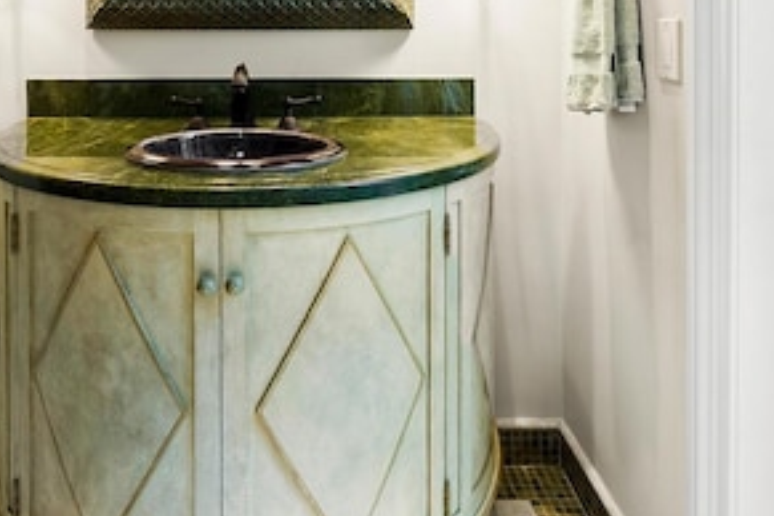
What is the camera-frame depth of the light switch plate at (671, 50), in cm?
155.8
